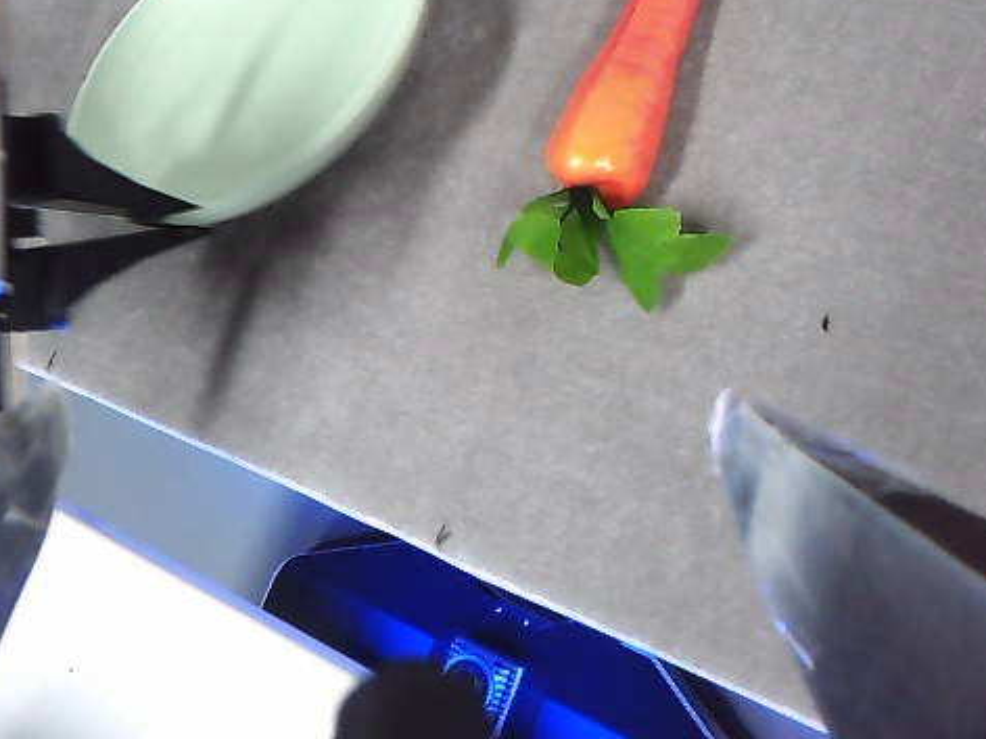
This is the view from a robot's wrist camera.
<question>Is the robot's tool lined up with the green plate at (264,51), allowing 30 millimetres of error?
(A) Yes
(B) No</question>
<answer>B</answer>
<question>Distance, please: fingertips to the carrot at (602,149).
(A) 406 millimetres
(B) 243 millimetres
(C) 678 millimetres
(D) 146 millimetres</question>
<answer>B</answer>
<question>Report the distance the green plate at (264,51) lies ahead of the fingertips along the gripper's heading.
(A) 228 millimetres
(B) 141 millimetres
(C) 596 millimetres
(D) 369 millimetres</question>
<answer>D</answer>
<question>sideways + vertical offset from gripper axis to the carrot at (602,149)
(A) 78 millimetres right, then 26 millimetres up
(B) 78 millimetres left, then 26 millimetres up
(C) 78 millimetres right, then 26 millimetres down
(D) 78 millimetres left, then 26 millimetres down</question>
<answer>C</answer>
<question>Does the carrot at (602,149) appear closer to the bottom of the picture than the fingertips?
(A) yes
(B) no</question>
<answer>B</answer>
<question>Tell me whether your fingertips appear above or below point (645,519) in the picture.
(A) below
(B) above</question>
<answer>B</answer>
